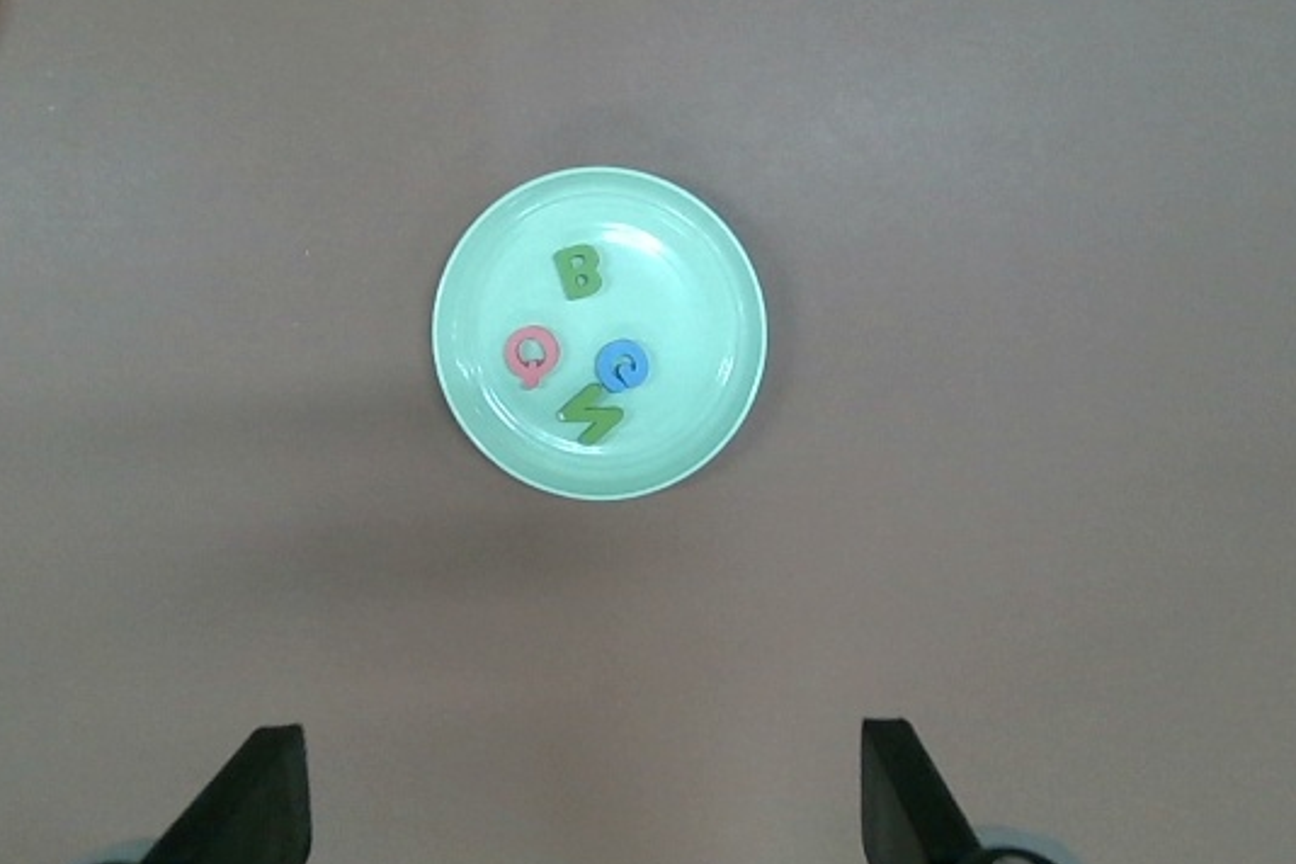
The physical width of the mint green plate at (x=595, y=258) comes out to 19.8 cm.
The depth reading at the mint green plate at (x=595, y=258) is 57.1 cm.
